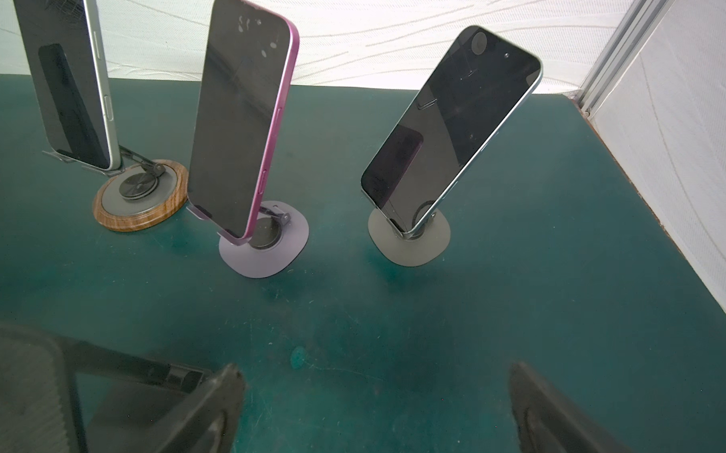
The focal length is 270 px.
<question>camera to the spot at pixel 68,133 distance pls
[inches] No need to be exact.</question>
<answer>Approximately 9 inches.</answer>
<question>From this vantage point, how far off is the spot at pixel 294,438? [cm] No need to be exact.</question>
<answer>Approximately 19 centimeters.</answer>
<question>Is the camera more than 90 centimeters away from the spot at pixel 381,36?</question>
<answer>Nope.</answer>
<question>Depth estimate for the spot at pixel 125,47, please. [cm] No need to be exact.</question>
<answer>Approximately 45 centimeters.</answer>
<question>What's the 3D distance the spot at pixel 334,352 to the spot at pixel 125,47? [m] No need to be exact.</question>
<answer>Approximately 0.56 meters.</answer>
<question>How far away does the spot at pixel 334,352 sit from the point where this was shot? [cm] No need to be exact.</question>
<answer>Approximately 22 centimeters.</answer>
